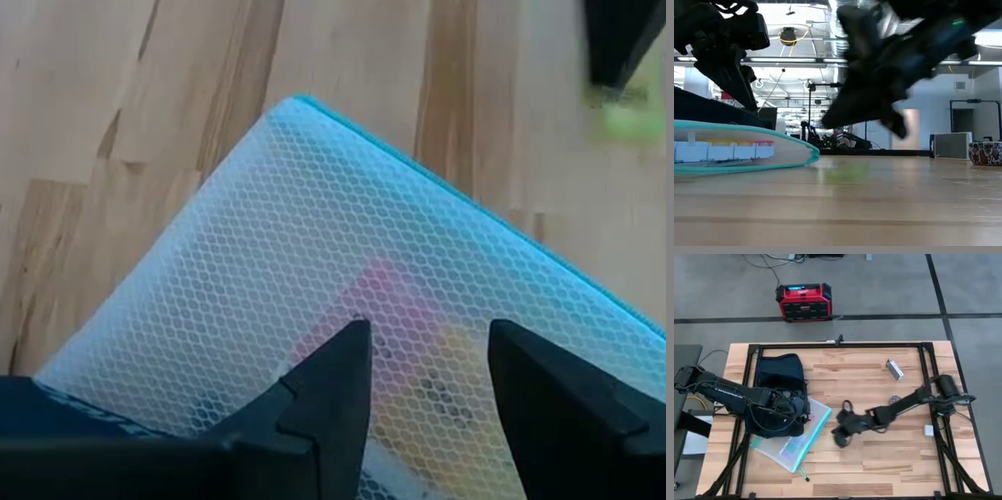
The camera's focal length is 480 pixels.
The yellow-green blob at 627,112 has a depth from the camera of 21.3 centimetres.
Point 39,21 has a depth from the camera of 23.3 centimetres.
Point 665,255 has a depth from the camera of 19.4 centimetres.
